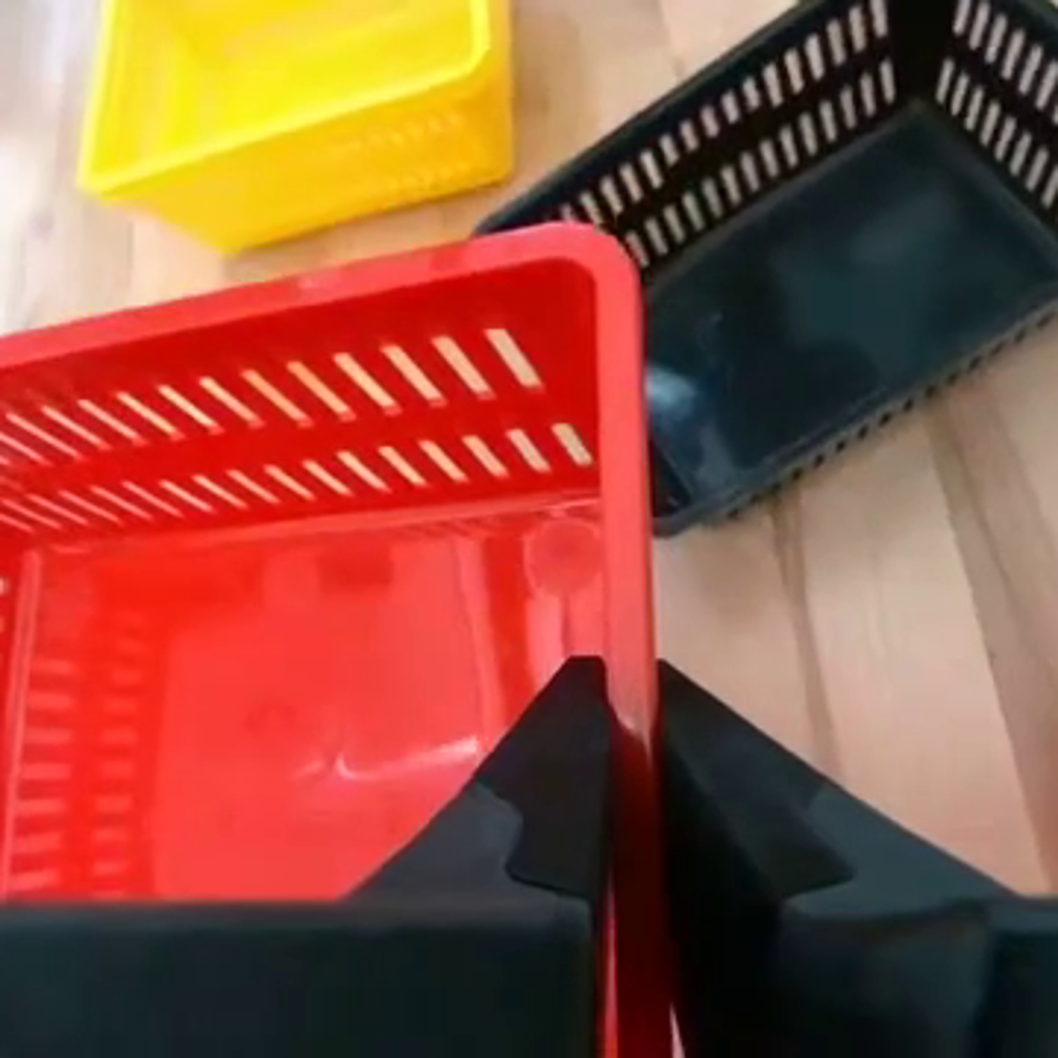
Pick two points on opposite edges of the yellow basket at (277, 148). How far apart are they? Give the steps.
Physical size: about 14.9 cm
Edge pixels: (86, 124), (509, 124)
Size in pixels = 509 - 86 = 423 px
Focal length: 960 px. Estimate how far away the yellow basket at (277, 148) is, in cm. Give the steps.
Distance = focal length * physical size / size in pixels = 960 * 14.9 / 423 = 33.8 cm
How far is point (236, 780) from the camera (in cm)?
17.0
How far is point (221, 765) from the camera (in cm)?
17.1
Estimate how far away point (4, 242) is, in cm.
43.4
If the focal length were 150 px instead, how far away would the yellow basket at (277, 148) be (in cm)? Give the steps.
Distance = focal length * physical size / size in pixels = 150 * 14.9 / 423 = 5.3 cm
